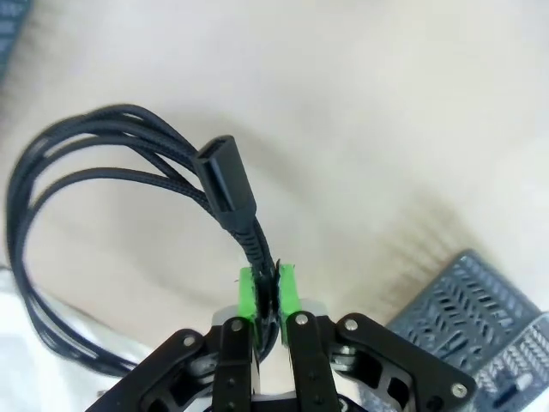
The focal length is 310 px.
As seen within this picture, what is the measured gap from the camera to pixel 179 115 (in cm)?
21.2

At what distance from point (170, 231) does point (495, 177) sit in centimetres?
31.3

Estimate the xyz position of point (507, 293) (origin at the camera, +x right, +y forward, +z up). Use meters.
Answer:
(0.207, 0.217, -0.075)

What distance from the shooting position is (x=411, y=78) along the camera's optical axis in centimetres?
21.2

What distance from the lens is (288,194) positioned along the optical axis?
0.247 m

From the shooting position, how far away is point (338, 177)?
0.244m

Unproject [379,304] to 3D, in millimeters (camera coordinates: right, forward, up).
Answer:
(111, 312, -100)

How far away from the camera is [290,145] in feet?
0.754

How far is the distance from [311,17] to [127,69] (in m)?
0.137

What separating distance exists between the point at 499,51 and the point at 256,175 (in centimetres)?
24.9

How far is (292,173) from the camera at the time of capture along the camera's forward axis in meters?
0.240

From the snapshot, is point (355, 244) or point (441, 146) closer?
point (441, 146)

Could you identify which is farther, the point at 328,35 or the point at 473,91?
the point at 473,91

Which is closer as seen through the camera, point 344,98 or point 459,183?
point 344,98

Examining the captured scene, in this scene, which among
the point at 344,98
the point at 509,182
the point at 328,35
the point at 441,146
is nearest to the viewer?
the point at 328,35

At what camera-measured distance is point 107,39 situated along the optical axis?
7.08 inches

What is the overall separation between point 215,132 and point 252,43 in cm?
7.0

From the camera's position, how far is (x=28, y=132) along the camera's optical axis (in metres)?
0.200

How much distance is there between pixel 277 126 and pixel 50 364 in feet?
1.004

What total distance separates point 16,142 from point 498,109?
17.27 inches

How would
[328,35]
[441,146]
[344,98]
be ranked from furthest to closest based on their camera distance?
1. [441,146]
2. [344,98]
3. [328,35]

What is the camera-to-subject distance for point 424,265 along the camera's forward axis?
0.967ft

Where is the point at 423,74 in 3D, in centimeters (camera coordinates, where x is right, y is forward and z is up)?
(11.6, 21.1, 10.8)
